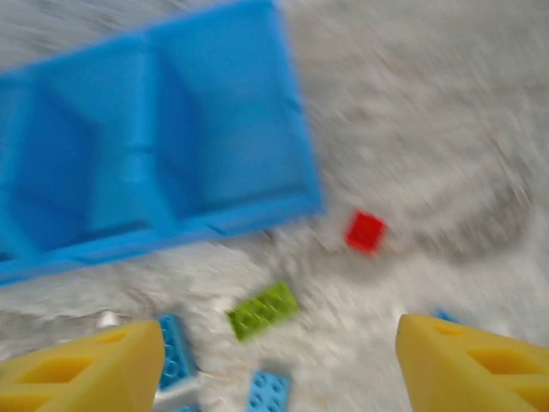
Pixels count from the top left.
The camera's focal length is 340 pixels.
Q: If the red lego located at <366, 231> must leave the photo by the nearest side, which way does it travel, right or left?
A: Right
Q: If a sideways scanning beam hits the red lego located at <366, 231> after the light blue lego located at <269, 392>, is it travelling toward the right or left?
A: Right
